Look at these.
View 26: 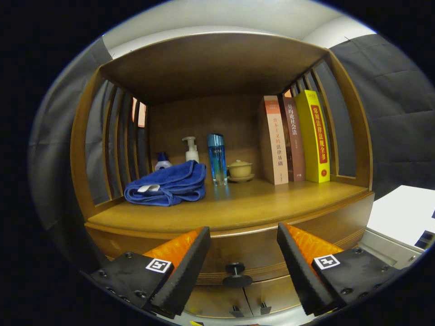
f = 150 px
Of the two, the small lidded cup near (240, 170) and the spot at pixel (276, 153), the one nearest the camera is the spot at pixel (276, 153).
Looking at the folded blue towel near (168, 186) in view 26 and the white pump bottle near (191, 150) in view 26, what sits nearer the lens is the folded blue towel.
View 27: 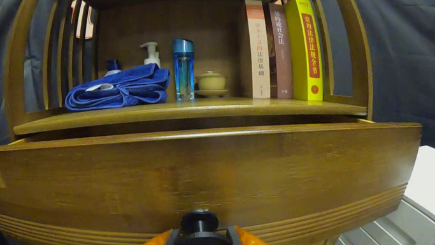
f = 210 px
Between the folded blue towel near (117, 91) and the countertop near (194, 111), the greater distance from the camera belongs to the folded blue towel.
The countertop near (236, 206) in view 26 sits 9.3 in from the camera.
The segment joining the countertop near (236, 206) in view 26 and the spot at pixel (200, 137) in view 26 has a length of 14.1 in.
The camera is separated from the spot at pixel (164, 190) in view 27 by 5.1 in.
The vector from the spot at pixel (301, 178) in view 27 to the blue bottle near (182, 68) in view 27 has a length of 17.8 in.
